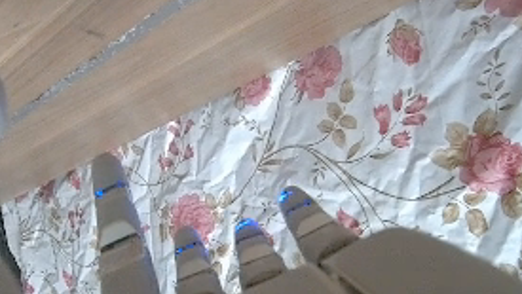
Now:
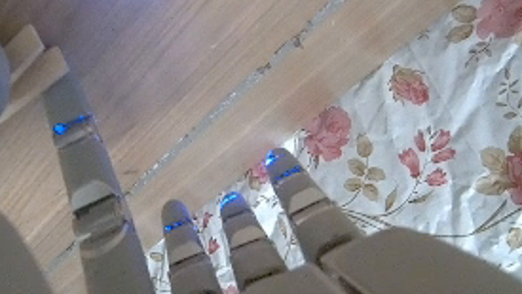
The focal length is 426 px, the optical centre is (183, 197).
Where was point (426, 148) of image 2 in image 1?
[400, 109]
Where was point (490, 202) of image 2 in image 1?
[440, 174]
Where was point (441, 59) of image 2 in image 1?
[443, 24]
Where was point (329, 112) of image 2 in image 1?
[325, 51]
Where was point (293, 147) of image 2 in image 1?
[283, 77]
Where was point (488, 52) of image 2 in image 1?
[488, 27]
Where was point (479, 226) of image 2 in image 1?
[423, 194]
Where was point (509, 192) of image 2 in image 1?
[459, 169]
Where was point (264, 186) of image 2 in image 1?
[247, 108]
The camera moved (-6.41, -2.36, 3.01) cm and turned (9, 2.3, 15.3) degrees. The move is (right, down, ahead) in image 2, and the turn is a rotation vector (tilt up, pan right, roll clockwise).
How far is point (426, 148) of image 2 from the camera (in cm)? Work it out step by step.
Same point in image 1: (400, 109)
Lens distortion: small, but non-square pixels can throw off triangulation
Depth ≈ 45.7 cm
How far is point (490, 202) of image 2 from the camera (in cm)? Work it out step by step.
Same point in image 1: (440, 174)
Lens distortion: small
With the camera's turn undone = (440, 174) rotated by (-9, -2.3, -15.3) degrees = (410, 177)
Parallax in x = 410 - 490 = -80 px
Pixels from centre = 410 - 183 = 227 px
Depth = (focal length * move right - pixels from centre * move ahead) / parallax = (426 * (-6.41) - 227 * 3.01) / (-80) = (-2730.66 - 683.27) / (-80) = -3413.93 / (-80) = 42.7 cm
